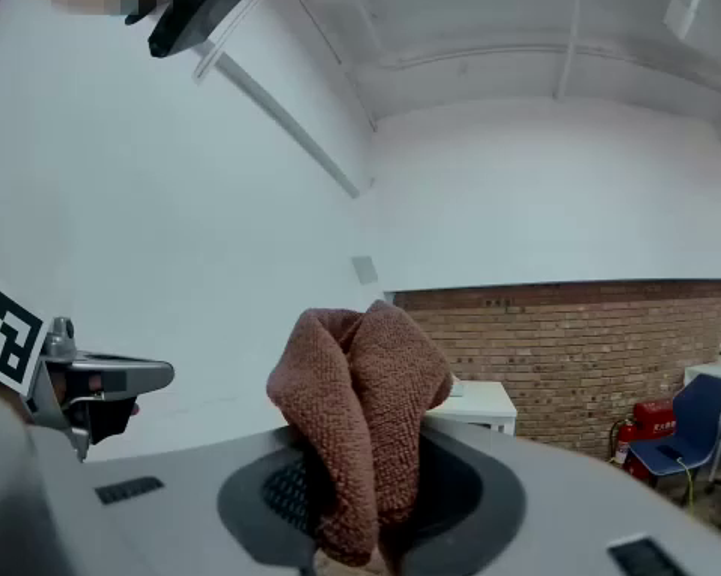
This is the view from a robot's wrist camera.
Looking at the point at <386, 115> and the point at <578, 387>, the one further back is the point at <386, 115>.
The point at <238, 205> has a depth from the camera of 0.85 meters.
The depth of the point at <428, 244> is 1.68 meters.
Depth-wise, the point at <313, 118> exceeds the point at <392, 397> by 1.15 meters.
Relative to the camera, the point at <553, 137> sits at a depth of 1.35 meters.
